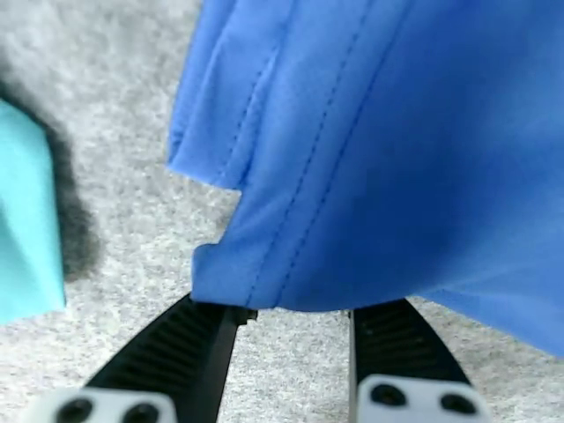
(1) Estimate the distance that separates the surface at (444, 382) and the surface at (26, 88). Report lengths in centimetres. A rough figure will do.
Solution: The estimated distance from the surface at (26, 88) to the surface at (444, 382) is 11 cm.
(2) Estimate the distance that separates the surface at (68, 131) and the surface at (259, 100). Report lengths in centimetres. A rough figure will do.
Solution: The estimated distance from the surface at (259, 100) to the surface at (68, 131) is 5 cm.
(3) Estimate the distance that separates the surface at (99, 271) and the surface at (88, 325). Report lengths in centimetres. A rough figure will do.
Solution: The estimated distance from the surface at (88, 325) to the surface at (99, 271) is 4 cm.
(4) Work out how far the surface at (95, 355) is from the camera's viewpoint. Report lengths in centimetres. A rough figure will do.
Solution: In camera coordinates, the surface at (95, 355) has a depth of 17 cm.
(5) In this picture, how far from the camera is the surface at (26, 88) (centimetres)? A rough figure will do.
Solution: The camera's distance to the surface at (26, 88) comes out to 9 cm.
(6) What's the camera depth reading for the surface at (68, 131) (centimetres)? A rough figure will do.
Solution: Looking through the camera, the surface at (68, 131) is about 10 cm away.
